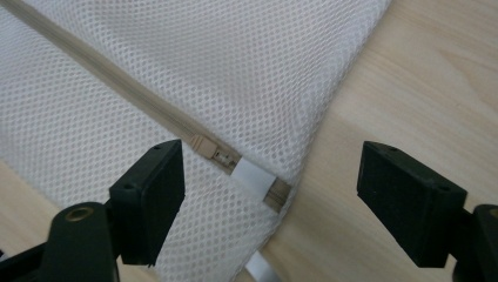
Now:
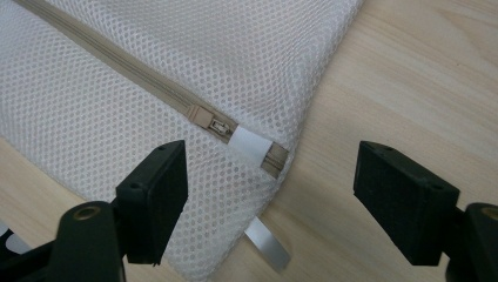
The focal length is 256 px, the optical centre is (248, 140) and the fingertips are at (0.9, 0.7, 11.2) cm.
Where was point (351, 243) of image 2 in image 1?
[350, 280]
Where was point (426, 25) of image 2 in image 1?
[428, 64]
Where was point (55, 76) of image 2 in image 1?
[58, 99]
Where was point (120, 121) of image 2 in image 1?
[122, 147]
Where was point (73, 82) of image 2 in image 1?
[76, 105]
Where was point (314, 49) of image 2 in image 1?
[319, 86]
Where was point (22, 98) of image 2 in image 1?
[23, 119]
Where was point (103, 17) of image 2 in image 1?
[110, 41]
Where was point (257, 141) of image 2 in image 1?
[260, 175]
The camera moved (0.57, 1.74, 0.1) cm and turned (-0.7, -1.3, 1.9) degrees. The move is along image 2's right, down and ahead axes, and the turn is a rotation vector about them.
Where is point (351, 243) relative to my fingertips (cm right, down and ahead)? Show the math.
Match in image 1: (350, 280)
Lens distortion: small
Without the rotation = (350, 280) rotated by (0.7, 1.3, -1.9) degrees = (361, 274)
Disparity in y = 274 - 243 = 31 px
Pixels from centre = 274 - 140 = 134 px
Depth = (focal length · move down - pixels from centre · move ahead) / disparity = (256 · 1.74 - 134 · 0.1) / 31 = (445.44 - 13.4) / 31 = 432.04 / 31 = 13.9 cm
Right of the camera = (x - centre x) · depth / focal length = (351 - 248) · 13.9 / 256 = 5.6 cm
Down from the camera = (y - centre y) · depth / focal length = (243 - 140) · 13.9 / 256 = 5.6 cm
Offset = (right, down, depth) - fingertips = (5.6, 5.6, 13.9) - (0.9, 0.7, 11.2) = (4.7, 4.9, 2.7) cm
Between the fingers? no
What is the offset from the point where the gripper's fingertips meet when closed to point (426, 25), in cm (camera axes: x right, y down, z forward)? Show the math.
Match in image 1: (428, 64)
Lens distortion: small
Without the rotation = (428, 64) rotated by (0.7, 1.3, -1.9) degrees = (435, 53)
Disparity in y = 53 - 25 = 28 px
Pixels from centre = 53 - 140 = -87 px
Depth = (focal length · move down - pixels from centre · move ahead) / disparity = (256 · 1.74 - (-87) · 0.1) / 28 = (445.44 - (-8.7)) / 28 = 454.14 / 28 = 16.2 cm
Right of the camera ≈ 11.4 cm
Down from the camera ≈ -7.4 cm
Offset = (right, down, depth) - fingertips = (11.4, -7.4, 16.2) - (0.9, 0.7, 11.2) = (10.5, -8.1, 5.0) cm
Between the fingers? no
